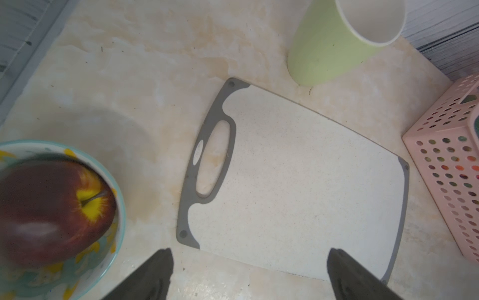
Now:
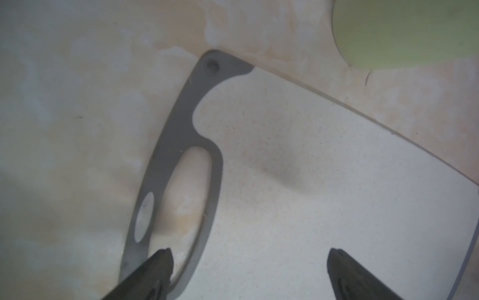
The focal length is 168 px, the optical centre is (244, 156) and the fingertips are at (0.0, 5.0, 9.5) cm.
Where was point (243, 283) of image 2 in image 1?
[247, 199]
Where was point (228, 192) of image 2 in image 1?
[238, 144]
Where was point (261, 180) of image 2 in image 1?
[255, 139]
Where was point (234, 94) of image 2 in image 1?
[241, 96]
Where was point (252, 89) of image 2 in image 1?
[250, 94]
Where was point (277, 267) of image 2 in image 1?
[267, 192]
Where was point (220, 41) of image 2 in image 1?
[235, 74]
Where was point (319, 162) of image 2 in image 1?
[287, 132]
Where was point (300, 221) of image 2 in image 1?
[279, 165]
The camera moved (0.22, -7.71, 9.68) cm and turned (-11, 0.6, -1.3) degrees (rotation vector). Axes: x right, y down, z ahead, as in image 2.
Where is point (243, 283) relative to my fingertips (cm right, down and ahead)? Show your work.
In image 1: (247, 199)
Lens distortion: small
Corrected for the turn = (247, 199) rotated by (11, -0.6, 1.3) degrees = (245, 166)
Parallax in y = 166 - 283 = -117 px
Pixels from centre = 166 - 156 = 10 px
Depth = (focal length * move down - pixels from centre * move ahead) / parallax = (168 * (-7.71) - 10 * 9.68) / (-117) = (-1295.28 - 96.8) / (-117) = -1392.08 / (-117) = 11.9 cm
Right of the camera ≈ -0.1 cm
Down from the camera ≈ 8.4 cm
Offset = (right, down, depth) - fingertips = (-0.1, 8.4, 11.9) - (0.0, 5.0, 9.5) = (-0.1, 3.4, 2.4) cm
Between the fingers? no
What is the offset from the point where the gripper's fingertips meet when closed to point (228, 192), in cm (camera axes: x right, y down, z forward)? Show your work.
In image 1: (238, 144)
Lens distortion: small
Corrected for the turn = (238, 144) rotated by (11, -0.6, 1.3) degrees = (237, 111)
Parallax in y = 111 - 192 = -81 px
Pixels from centre = 111 - 156 = -45 px
Depth = (focal length * move down - pixels from centre * move ahead) / parallax = (168 * (-7.71) - (-45) * 9.68) / (-81) = (-1295.28 - (-435.6)) / (-81) = -859.68 / (-81) = 10.6 cm
Right of the camera = (x - centre x) * depth / focal length = (228 - 244) * 10.6 / 168 = -1.0 cm
Down from the camera = (y - centre y) * depth / focal length = (192 - 156) * 10.6 / 168 = 2.3 cm
Offset = (right, down, depth) - fingertips = (-1.0, 2.3, 10.6) - (0.0, 5.0, 9.5) = (-1.0, -2.7, 1.1) cm
Between the fingers? no
